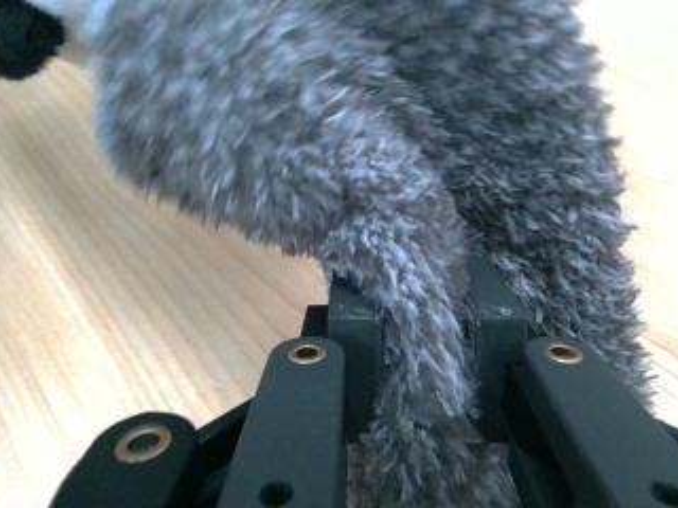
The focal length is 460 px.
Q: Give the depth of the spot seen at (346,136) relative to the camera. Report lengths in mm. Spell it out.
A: eighty-four millimetres
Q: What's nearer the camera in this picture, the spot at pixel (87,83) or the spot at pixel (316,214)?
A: the spot at pixel (316,214)
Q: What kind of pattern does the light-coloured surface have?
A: Wood grain streaks
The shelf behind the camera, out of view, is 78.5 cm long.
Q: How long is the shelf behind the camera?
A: The shelf behind the camera is 78.5 cm long.
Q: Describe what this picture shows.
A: A black gripper is holding part of a fluffy grey plush object above a light wooden surface.
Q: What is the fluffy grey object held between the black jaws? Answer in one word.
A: Plush
